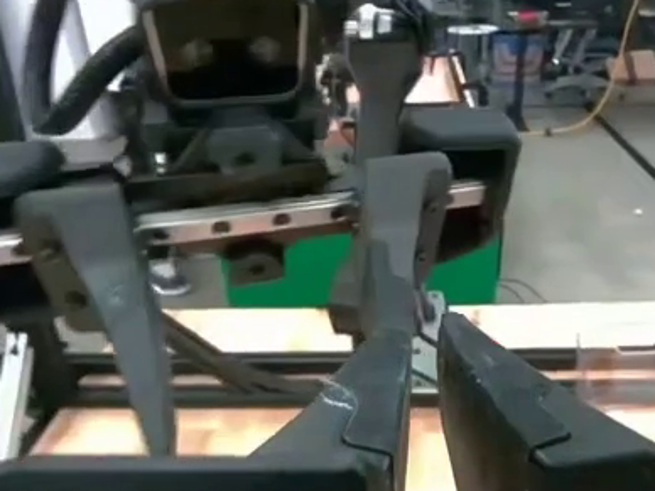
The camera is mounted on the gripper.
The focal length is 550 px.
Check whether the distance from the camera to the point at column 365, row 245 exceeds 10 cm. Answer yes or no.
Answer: Yes
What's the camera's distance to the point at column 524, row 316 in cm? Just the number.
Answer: 71.0
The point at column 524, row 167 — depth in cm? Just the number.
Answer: 338.6
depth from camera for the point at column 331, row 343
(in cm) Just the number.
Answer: 69.3
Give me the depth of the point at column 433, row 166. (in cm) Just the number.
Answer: 16.9
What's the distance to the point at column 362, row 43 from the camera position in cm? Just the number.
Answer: 48.5
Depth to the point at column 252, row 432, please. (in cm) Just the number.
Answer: 58.4
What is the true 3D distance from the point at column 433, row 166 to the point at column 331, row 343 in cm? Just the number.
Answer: 54.4
